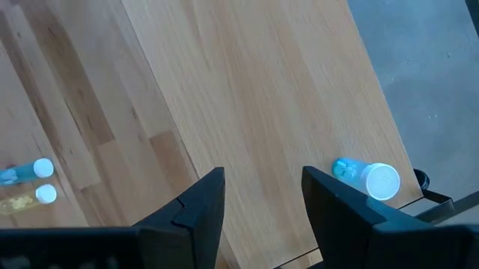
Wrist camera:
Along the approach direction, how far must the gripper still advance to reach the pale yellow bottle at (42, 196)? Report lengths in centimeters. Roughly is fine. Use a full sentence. Counting only the direction the gripper points, the pale yellow bottle at (42, 196) is ahead of the jaw tips by 18 cm.
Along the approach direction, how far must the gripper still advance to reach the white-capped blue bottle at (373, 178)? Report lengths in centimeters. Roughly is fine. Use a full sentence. Counting only the direction the gripper points, the white-capped blue bottle at (373, 178) is ahead of the jaw tips by 6 cm.
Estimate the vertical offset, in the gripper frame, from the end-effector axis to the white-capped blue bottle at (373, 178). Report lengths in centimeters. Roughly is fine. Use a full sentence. The TCP, moving up or down in the tool frame to center on the white-capped blue bottle at (373, 178), needs to go 4 cm down.
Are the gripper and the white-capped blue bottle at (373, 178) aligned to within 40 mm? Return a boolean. False
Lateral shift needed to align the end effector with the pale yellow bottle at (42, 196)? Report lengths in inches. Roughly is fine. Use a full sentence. The left-right offset of the pale yellow bottle at (42, 196) with respect to the end effector is 11 in to the left.
